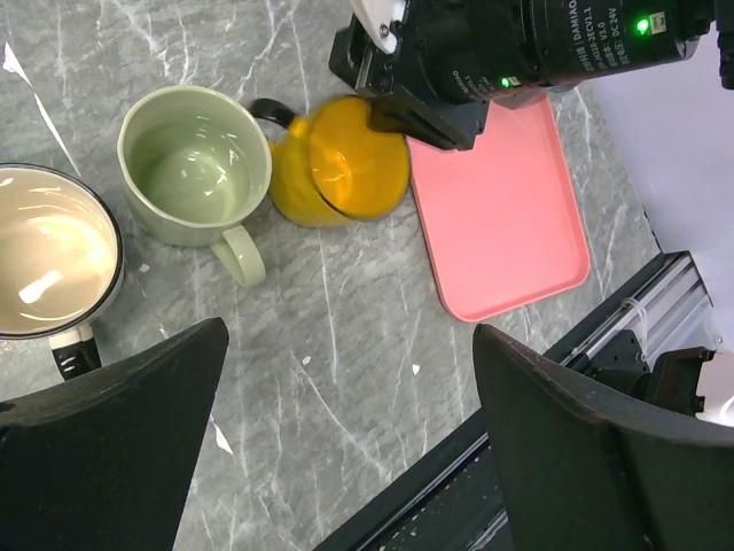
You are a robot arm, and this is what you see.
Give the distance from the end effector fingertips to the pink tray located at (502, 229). Close to 377 millimeters.
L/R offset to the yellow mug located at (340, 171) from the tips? Roughly 17 millimeters left for the yellow mug located at (340, 171).
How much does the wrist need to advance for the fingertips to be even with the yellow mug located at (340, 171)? Around 206 millimeters forward.
